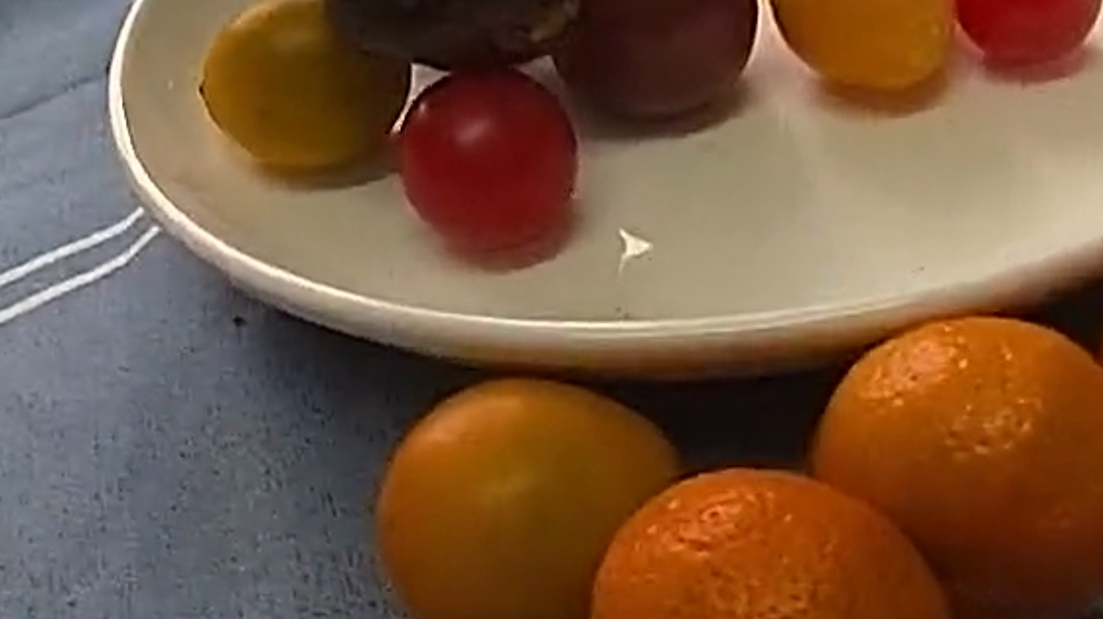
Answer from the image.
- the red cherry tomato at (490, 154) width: 3 centimeters.
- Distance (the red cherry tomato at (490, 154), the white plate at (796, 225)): 5 centimeters.
